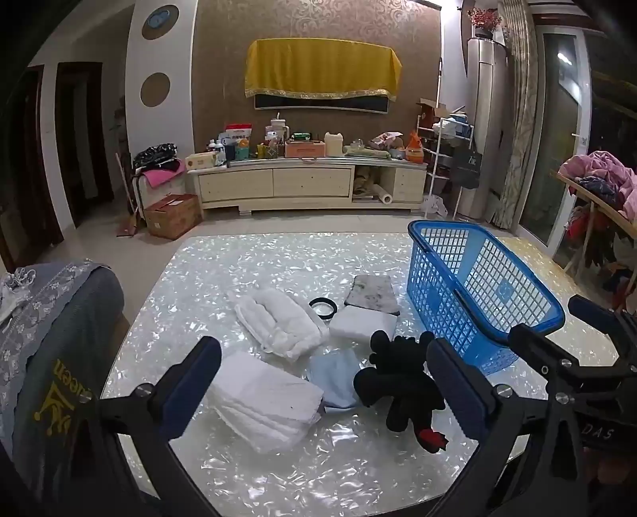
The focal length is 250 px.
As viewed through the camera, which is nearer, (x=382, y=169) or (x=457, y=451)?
(x=457, y=451)

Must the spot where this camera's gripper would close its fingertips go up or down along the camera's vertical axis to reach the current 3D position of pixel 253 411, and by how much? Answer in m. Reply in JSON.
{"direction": "down", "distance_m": 0.118}

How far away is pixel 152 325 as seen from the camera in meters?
0.338

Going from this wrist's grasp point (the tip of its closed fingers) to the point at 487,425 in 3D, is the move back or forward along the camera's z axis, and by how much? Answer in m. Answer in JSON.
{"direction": "back", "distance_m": 0.081}

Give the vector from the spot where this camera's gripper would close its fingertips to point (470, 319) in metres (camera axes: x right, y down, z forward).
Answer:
(0.158, 0.021, 0.089)

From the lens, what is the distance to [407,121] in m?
1.683

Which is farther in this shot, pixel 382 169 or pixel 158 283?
pixel 382 169

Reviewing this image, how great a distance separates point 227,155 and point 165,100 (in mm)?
882

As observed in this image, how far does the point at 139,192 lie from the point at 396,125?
2094 mm

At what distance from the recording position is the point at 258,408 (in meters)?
0.220

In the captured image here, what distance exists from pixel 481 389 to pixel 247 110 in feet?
6.630

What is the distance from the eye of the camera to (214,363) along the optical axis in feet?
0.314

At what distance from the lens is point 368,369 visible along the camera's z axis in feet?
0.899

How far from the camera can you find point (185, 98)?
1.380 meters

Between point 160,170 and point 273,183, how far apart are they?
881 mm

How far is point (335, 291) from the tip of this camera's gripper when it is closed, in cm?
30.7

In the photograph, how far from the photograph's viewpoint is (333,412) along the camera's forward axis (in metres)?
0.251

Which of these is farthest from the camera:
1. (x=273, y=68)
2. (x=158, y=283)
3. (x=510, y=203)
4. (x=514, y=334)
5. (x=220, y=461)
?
(x=510, y=203)

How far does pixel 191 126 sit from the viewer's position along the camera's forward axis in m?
1.532

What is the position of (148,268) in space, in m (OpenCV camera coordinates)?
(-1.017, 0.014, 1.171)

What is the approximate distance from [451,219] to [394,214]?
52.7 centimetres

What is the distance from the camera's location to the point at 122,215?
5.860 feet

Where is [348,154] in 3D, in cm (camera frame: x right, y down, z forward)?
(18.7, -77.7, 155.6)

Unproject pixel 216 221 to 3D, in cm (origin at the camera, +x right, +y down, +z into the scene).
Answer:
(-75.6, -32.3, 161.4)

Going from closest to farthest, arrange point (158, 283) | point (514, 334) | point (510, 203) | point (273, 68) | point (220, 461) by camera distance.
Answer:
point (514, 334)
point (220, 461)
point (158, 283)
point (273, 68)
point (510, 203)

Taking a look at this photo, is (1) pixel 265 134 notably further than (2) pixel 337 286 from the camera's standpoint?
Yes

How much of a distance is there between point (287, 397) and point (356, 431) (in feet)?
0.300
